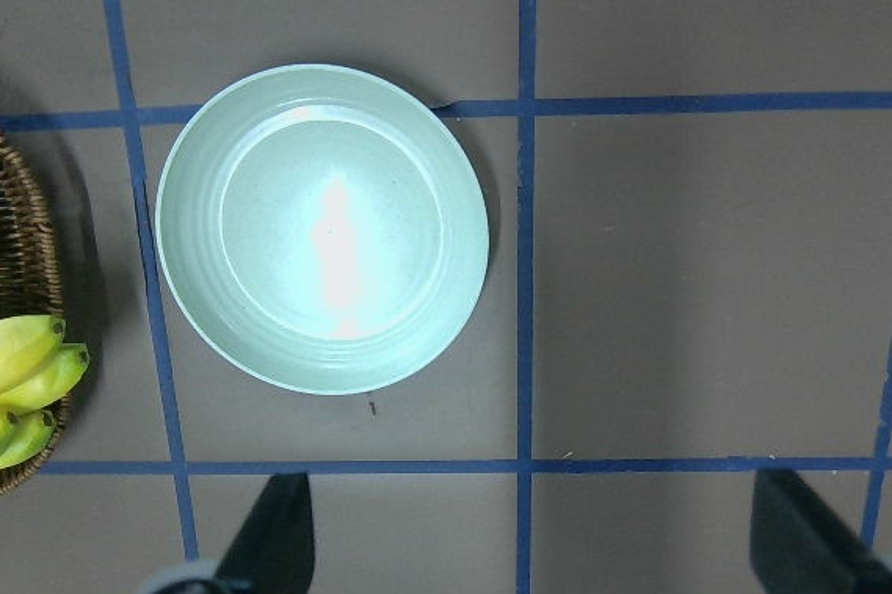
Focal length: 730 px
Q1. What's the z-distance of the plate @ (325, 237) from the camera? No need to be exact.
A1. Estimated at 451 millimetres.

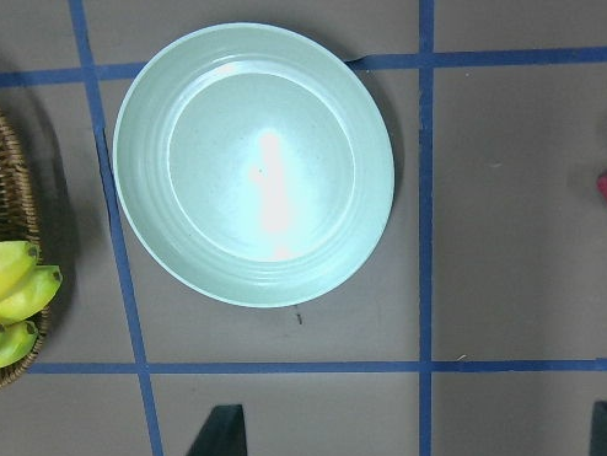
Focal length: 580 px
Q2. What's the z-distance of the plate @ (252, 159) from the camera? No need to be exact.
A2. Estimated at 414 millimetres.

